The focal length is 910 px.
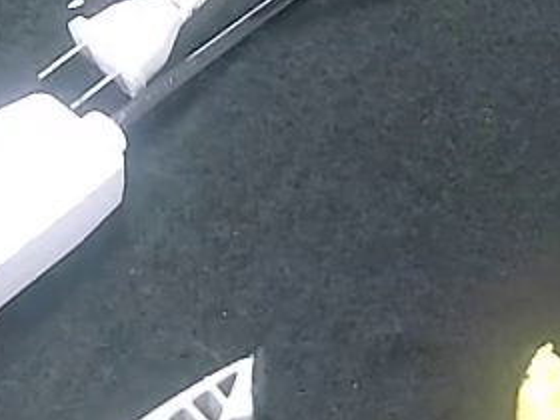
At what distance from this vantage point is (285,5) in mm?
274

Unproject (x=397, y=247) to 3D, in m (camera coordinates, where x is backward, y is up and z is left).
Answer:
(-0.231, -0.009, -0.030)

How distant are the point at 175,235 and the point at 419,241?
6.2 cm

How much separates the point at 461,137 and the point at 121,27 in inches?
3.81

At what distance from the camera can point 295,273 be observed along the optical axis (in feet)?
0.725

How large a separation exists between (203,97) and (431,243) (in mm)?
73

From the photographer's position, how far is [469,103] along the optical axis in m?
0.265

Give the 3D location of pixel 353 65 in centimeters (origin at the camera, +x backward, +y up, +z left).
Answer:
(-26.5, 4.2, -2.1)

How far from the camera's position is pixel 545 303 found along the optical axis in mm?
228

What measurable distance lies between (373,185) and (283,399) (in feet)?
0.221

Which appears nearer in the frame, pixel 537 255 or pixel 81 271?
pixel 81 271

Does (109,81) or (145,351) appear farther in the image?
(109,81)

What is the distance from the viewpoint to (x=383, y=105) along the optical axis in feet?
0.847

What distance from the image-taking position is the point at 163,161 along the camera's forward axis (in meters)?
0.234

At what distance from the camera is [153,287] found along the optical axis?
0.697 ft

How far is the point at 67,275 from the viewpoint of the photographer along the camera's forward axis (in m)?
0.211

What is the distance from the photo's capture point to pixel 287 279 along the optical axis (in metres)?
0.219

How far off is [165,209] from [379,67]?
82mm

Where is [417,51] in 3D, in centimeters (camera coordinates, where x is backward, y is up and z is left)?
(-27.3, 4.8, -4.1)

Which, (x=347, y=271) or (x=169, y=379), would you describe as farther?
(x=347, y=271)

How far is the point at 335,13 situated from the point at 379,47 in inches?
0.69
